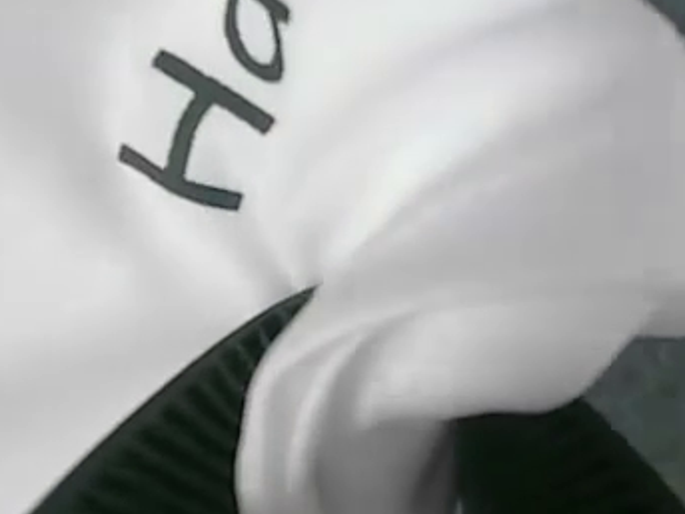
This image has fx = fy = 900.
3D distance between the surface at <170, 9> and the surface at <258, 387>: 54 mm
distance from the surface at <488, 401> to the surface at <200, 443>: 33 mm
the surface at <98, 21> depth estimate: 125 mm
the surface at <200, 443> z distance from camera: 102 mm
closest between the surface at <598, 483> and the surface at <170, 9>: the surface at <598, 483>
true distance the surface at <98, 21> to the surface at <598, 483>: 88 mm
